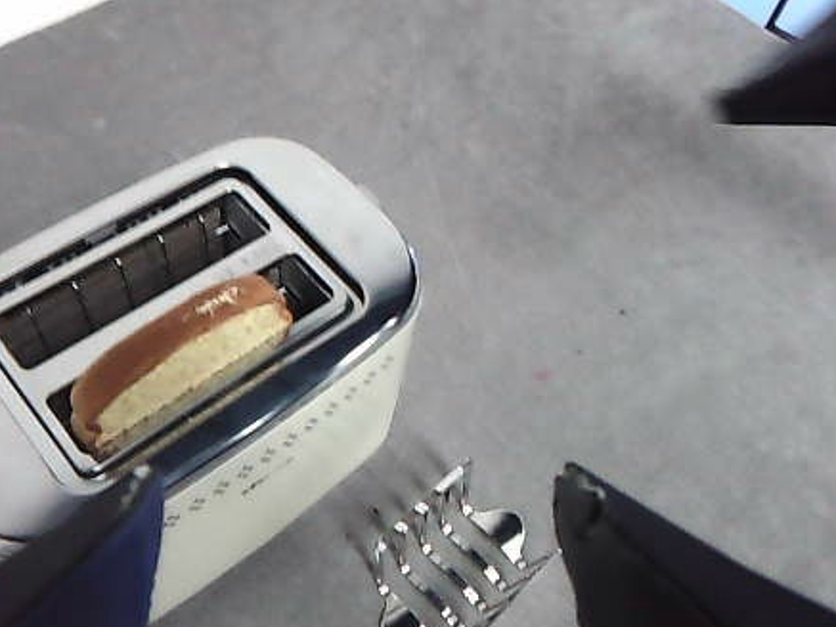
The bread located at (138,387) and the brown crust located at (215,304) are 46 mm apart.
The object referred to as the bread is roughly 104 mm long.
